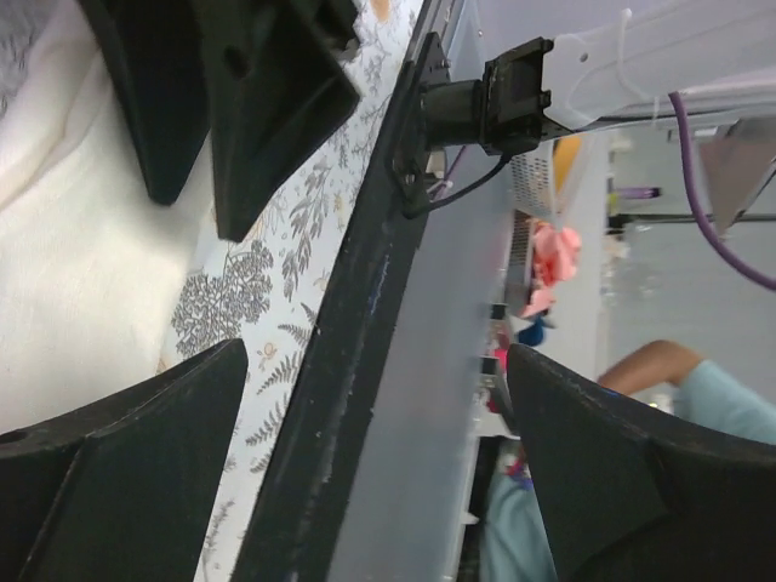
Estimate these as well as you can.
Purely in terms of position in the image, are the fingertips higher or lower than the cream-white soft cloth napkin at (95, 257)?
Lower.

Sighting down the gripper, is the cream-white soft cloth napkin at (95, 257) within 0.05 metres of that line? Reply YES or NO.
NO.

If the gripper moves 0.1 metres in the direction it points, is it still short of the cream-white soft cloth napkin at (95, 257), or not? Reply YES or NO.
NO.

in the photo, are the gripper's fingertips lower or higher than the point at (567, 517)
Higher.

